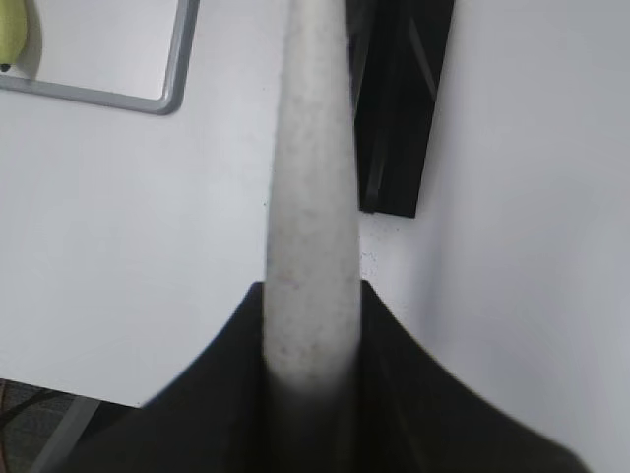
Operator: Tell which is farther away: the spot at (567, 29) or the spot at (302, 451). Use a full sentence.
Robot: Of the spot at (567, 29) and the spot at (302, 451), the one farther from the camera is the spot at (567, 29).
